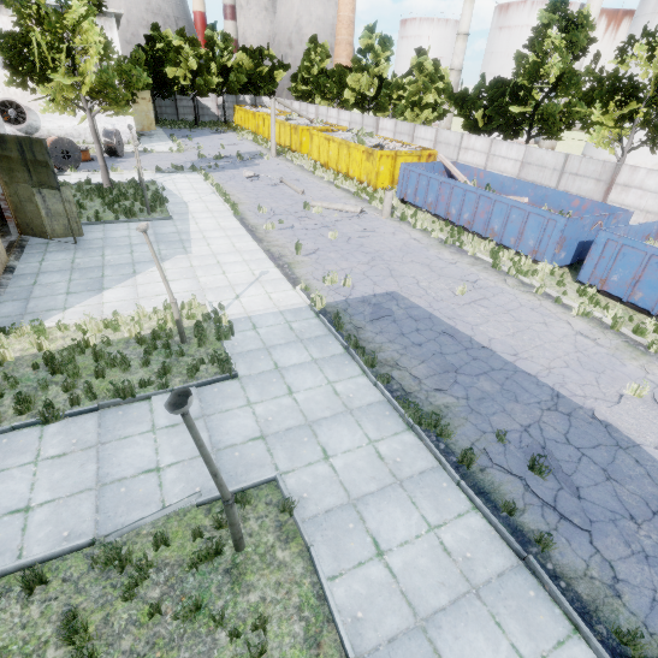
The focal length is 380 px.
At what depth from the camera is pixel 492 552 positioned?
20.5 ft

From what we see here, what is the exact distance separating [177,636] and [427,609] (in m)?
3.42

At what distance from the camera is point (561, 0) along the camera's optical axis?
23.1 metres

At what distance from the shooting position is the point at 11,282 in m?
12.8

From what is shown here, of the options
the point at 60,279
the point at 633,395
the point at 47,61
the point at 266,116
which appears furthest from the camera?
the point at 266,116

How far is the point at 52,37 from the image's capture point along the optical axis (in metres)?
18.7

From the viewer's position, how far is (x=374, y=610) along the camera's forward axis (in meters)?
5.46

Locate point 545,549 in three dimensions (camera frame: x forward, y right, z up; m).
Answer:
(6.17, 3.46, -3.52)

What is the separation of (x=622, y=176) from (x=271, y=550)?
23.4 m

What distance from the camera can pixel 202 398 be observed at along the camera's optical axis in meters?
8.77

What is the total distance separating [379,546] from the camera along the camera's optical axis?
20.4 feet

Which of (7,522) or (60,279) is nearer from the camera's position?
(7,522)

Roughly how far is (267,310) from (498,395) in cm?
707

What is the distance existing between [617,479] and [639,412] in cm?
254

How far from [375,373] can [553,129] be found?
2504cm

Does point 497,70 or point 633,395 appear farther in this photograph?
point 497,70

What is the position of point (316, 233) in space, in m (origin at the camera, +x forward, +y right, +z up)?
(18.65, -0.59, 4.62)

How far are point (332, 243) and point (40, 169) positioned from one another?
451 inches

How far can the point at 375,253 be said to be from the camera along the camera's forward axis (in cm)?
1700

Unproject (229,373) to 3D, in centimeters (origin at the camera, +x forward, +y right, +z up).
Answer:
(934, -242, -107)

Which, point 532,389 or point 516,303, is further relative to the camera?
point 516,303

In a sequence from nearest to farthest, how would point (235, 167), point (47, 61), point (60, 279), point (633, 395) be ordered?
1. point (633, 395)
2. point (60, 279)
3. point (47, 61)
4. point (235, 167)

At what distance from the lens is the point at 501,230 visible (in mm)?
18160
